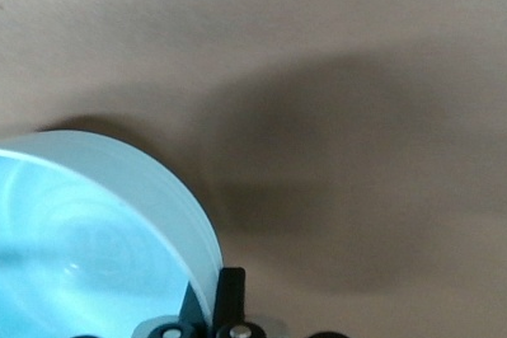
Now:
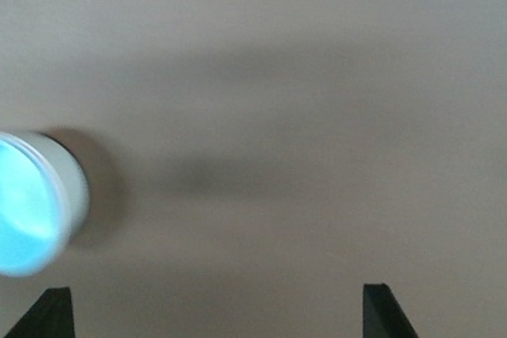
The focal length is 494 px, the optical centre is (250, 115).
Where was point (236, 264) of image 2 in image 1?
[431, 329]
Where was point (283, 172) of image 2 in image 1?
out of view
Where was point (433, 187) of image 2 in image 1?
out of view
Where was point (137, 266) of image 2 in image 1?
hidden
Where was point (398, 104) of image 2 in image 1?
out of view
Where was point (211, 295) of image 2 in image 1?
out of view
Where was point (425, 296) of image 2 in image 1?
out of view
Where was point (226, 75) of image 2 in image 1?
out of view
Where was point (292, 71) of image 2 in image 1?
out of view
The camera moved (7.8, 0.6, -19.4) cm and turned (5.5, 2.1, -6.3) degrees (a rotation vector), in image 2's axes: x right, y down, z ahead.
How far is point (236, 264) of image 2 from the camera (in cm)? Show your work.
Same point in image 1: (431, 329)
Lens distortion: small
Without the rotation = (431, 329) rotated by (-5.5, -2.1, 6.3) degrees = (391, 404)
Disparity in x = 391 - 236 = 155 px
Pixels from centre = 391 - 250 = 141 px
Depth = (focal length * move right - pixels from centre * move ahead) / disparity = (494 * 7.8 - 141 * (-19.4)) / 155 = (3853.2 - (-2735.4)) / 155 = 6588.6 / 155 = 42.5 cm
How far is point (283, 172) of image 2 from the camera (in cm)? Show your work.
Same point in image 1: out of view, so can't triangulate
Estimated depth: about 39.3 cm
